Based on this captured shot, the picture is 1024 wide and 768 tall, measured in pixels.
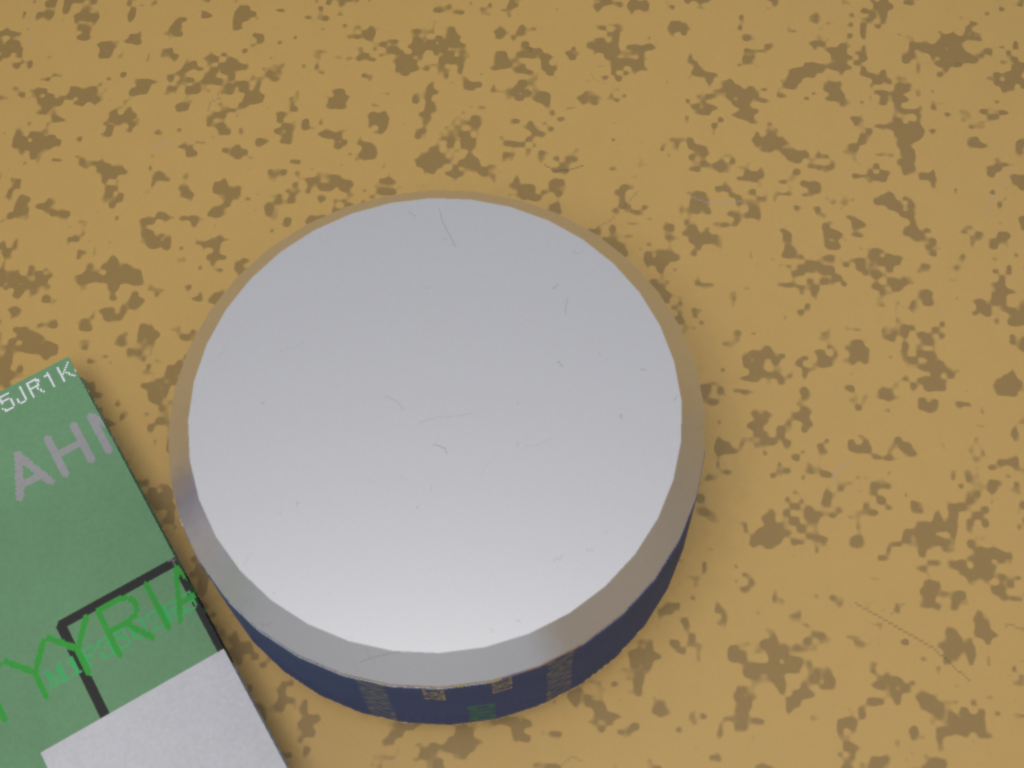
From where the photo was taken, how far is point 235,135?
305 millimetres

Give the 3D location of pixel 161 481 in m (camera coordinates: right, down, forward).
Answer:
(-0.062, 0.017, 0.275)

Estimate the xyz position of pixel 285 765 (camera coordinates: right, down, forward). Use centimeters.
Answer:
(-3.6, 6.0, 24.5)

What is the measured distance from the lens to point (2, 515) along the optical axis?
263 mm

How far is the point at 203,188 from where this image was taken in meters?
0.300

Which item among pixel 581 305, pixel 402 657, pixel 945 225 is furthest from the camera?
pixel 945 225

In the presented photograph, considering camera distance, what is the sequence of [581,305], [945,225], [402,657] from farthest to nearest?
[945,225]
[581,305]
[402,657]

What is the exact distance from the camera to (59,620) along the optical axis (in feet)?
0.837

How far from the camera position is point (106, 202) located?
0.299 metres

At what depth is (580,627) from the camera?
229mm

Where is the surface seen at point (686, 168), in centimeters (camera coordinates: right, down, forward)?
(3.4, -4.2, 30.0)

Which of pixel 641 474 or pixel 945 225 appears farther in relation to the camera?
pixel 945 225

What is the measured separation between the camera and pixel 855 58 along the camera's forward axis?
1.017 ft

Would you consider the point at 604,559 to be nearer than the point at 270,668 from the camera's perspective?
Yes

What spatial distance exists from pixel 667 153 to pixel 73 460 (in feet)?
0.412

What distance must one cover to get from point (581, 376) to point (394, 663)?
53 millimetres

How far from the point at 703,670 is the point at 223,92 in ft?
0.484

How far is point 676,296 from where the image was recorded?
0.289 meters

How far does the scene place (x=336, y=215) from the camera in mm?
259

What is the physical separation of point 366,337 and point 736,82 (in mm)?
105

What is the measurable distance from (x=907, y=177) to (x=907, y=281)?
23 millimetres

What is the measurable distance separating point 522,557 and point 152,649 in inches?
2.60
